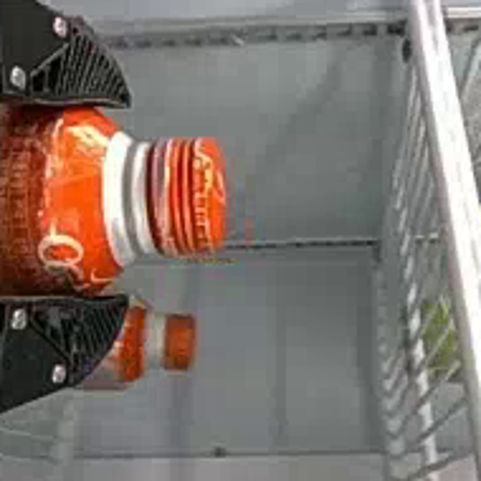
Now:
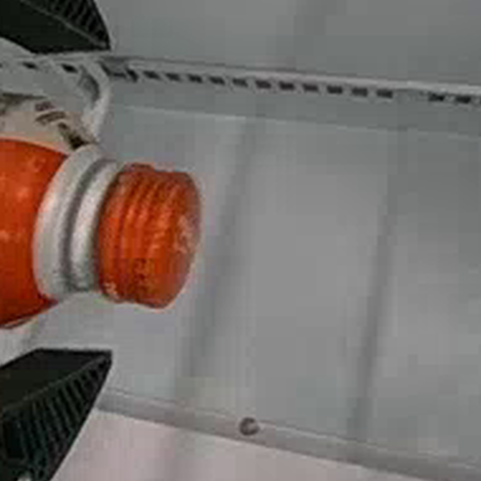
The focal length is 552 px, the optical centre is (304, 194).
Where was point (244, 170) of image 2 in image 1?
[192, 299]
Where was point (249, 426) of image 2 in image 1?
[220, 451]
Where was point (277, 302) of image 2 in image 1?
[224, 376]
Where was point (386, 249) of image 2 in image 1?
[282, 334]
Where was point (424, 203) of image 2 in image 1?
[300, 304]
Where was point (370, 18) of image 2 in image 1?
[255, 217]
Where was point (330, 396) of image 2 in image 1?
[262, 425]
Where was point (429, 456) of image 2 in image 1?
[321, 447]
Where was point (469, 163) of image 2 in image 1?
[322, 276]
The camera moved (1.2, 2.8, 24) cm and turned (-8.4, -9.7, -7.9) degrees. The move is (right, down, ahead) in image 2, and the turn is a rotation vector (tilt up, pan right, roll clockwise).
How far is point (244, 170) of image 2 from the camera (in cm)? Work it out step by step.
In image 1: (192, 299)
Lens distortion: small
Corrected for the turn = (192, 299) rotated by (8.4, 9.7, 7.9) degrees = (280, 206)
Shift in x = 280 - 244 = 36 px
Pixels from centre = 280 - 304 = -24 px
Depth = (focal length * move right - pixels from centre * move ahead) / shift = (552 * 1.2 - (-24) * 24) / 36 = (662.4 - (-576)) / 36 = 1238.4 / 36 = 34.4 cm
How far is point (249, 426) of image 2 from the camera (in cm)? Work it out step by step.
In image 1: (220, 451)
Lens distortion: small
Corrected for the turn = (220, 451) rotated by (8.4, 9.7, 7.9) degrees = (289, 349)
Shift in y = 349 - 426 = -77 px
Pixels from centre = 349 - 194 = 155 px
Depth = (focal length * move down - pixels from centre * move ahead) / shift = (552 * 2.8 - 155 * 24) / (-77) = (1545.6 - 3720) / (-77) = -2174.4 / (-77) = 28.2 cm
